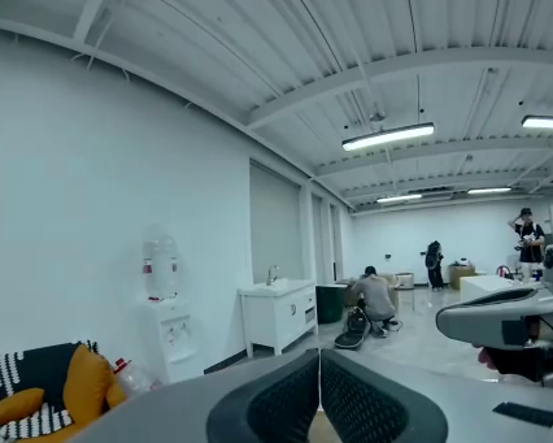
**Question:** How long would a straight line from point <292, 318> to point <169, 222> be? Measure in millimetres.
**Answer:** 1583 mm.

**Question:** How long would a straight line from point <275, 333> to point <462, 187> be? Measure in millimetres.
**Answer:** 5208 mm.

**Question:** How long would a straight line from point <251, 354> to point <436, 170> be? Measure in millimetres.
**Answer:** 4825 mm.

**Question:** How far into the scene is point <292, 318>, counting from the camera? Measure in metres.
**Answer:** 2.032 m.

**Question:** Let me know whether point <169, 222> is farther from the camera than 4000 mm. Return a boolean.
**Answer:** False

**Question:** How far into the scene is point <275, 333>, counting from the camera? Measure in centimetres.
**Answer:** 179.1 cm.

